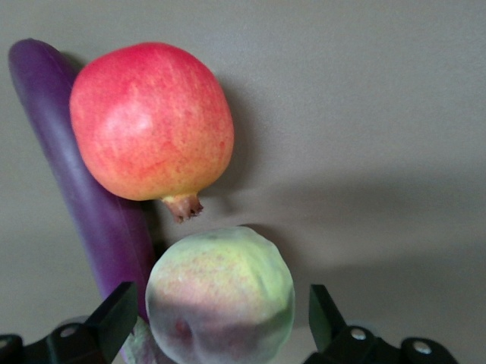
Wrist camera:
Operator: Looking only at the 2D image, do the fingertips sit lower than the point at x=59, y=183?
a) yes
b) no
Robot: a
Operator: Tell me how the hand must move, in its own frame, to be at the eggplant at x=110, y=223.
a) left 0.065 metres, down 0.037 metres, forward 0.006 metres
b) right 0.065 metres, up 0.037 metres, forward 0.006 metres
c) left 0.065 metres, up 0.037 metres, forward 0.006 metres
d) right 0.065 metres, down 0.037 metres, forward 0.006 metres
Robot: c
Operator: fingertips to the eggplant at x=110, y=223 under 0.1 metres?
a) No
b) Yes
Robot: b
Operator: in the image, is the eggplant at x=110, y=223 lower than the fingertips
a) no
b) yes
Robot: a
